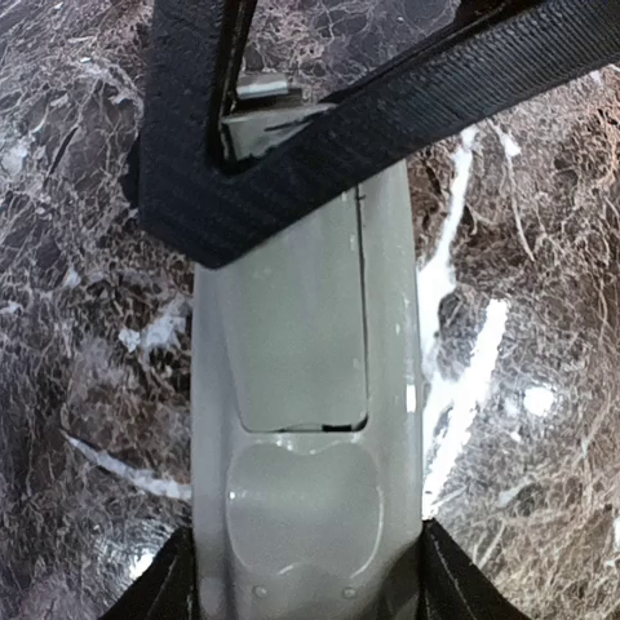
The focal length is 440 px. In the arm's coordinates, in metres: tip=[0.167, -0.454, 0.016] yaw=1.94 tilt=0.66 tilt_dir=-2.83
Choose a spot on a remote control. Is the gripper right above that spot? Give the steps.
Remote control: pixel (309, 428)
Going straight down, the gripper lands at: (308, 546)
Error right in the image ≈ -0.001 m
Error up in the image ≈ 0.029 m
Image right, in the arm's axes = (cos(yaw), sin(yaw)) = (cos(1.94), sin(1.94)) = (-0.361, 0.933)
Image up, in the arm's axes = (-sin(yaw), cos(yaw)) = (-0.933, -0.361)
Move = error right × image right + error up × image up = -0.001 × (-0.361, 0.933) + 0.029 × (-0.933, -0.361) = (-0.027, -0.011) m
Goal = tip + move = (0.167, -0.454) + (-0.027, -0.011) = (0.140, -0.465) m
Length of the move = √((-0.027)² + (-0.011)²) = 0.029 m
Lined up (within 0.02 m)? 0.029 ≥ 0.02, so no
